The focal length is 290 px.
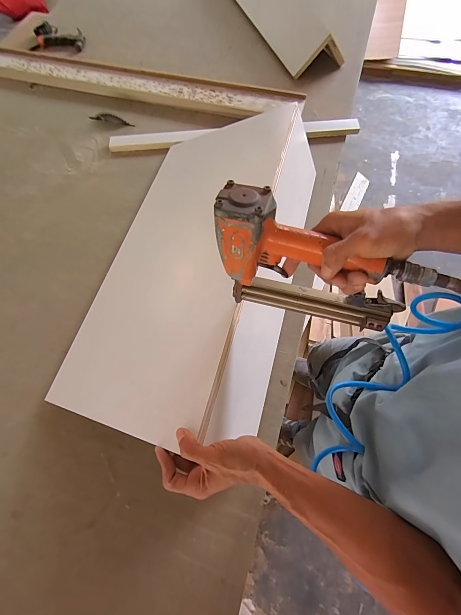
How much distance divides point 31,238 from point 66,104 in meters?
0.509

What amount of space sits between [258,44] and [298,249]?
3.593 ft

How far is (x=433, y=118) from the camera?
6.610 feet

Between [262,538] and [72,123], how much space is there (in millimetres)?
1606

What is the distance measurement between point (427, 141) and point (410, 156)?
196 millimetres

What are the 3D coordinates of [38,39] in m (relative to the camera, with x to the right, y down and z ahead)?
(-0.702, -0.979, 1.070)

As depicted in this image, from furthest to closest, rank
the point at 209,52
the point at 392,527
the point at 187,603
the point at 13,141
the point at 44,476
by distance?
the point at 209,52 > the point at 13,141 > the point at 44,476 > the point at 187,603 > the point at 392,527

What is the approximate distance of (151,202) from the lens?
656 millimetres

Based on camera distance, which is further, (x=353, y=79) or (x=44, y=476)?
(x=353, y=79)

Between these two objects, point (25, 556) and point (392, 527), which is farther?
point (25, 556)

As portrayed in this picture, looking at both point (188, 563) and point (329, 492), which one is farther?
point (188, 563)

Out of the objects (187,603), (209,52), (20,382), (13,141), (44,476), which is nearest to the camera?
(187,603)

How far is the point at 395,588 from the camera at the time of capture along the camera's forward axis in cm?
28.9

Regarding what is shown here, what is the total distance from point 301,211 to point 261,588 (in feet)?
4.339

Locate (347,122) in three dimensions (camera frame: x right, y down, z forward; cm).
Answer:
(33.6, -52.9, 83.7)

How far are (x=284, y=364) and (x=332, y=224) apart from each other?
13.43 inches

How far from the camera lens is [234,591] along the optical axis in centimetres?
45.9

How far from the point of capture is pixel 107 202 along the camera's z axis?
775 millimetres

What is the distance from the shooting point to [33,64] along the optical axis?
3.306ft

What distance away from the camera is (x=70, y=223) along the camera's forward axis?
775mm

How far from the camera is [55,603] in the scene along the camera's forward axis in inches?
17.98

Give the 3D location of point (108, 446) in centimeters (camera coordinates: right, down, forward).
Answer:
(-23.0, 26.2, 55.2)

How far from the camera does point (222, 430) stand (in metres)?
0.448
